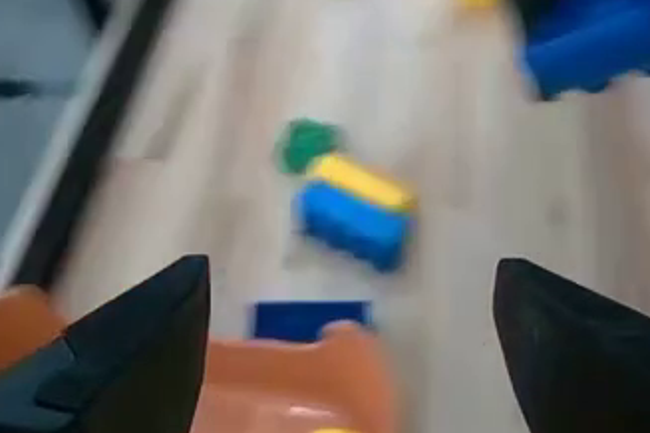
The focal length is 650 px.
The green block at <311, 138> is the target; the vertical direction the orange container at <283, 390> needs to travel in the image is up.
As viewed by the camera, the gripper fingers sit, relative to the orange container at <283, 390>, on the right.
